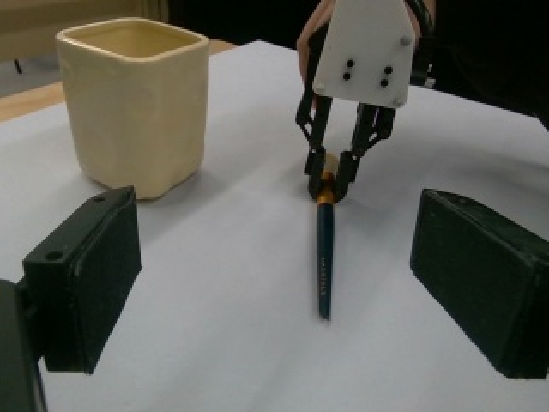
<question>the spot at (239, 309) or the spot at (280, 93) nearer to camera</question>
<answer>spot at (239, 309)</answer>
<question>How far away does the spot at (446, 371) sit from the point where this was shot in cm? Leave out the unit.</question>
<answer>21.5</answer>
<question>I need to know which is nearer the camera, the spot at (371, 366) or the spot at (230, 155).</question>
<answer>spot at (371, 366)</answer>
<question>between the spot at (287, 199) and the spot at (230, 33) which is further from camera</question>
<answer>spot at (230, 33)</answer>
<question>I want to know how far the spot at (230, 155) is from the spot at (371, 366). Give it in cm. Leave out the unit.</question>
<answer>22.2</answer>
